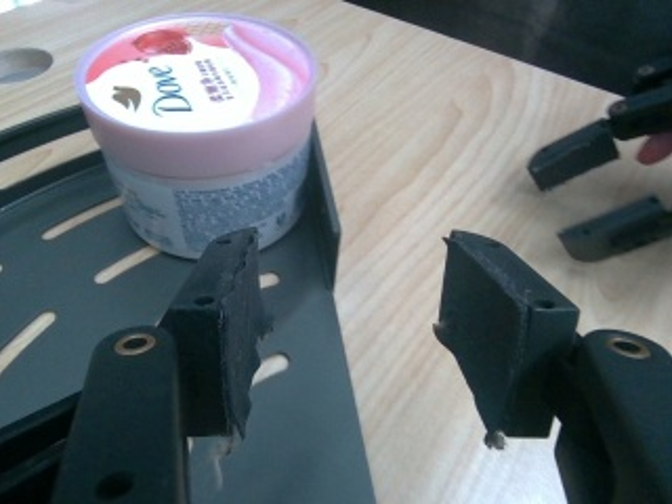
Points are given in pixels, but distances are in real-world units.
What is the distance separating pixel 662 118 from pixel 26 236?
11.92 inches

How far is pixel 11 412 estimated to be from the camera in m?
0.155

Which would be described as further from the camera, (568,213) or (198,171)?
(568,213)

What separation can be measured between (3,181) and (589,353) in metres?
0.268

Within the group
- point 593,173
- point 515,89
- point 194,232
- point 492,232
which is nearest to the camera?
point 194,232

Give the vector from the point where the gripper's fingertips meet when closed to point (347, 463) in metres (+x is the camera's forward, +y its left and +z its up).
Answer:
(0.042, -0.001, -0.065)

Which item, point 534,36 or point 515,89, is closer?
point 515,89

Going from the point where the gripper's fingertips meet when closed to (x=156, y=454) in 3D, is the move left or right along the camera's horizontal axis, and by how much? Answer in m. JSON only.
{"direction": "left", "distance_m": 0.024}

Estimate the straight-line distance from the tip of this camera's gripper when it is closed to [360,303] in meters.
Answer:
0.090

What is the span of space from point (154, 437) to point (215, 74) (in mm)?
159

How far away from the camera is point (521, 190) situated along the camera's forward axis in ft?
0.861

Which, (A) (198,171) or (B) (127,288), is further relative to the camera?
(B) (127,288)

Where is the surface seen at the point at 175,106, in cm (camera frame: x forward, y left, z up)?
(16.3, 5.9, 5.3)

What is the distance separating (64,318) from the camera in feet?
0.595

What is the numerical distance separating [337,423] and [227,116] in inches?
4.62

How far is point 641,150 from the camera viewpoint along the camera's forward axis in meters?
0.242

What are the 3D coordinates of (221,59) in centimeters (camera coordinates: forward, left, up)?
(18.7, 4.8, 8.0)

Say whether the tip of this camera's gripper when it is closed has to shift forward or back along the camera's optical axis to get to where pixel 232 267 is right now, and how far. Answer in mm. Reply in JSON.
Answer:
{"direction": "back", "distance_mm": 27}

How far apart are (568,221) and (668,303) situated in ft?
0.193

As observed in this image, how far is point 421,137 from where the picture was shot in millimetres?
288

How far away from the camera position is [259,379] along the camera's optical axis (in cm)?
17.3

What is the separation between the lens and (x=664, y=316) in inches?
8.37

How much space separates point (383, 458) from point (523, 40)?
3.845 ft

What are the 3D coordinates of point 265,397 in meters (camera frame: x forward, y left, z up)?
(0.168, 0.026, -0.054)

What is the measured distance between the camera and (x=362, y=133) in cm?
28.5

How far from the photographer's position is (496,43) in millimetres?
1135

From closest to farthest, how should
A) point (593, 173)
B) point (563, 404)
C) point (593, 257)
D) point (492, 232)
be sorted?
point (563, 404), point (593, 257), point (492, 232), point (593, 173)
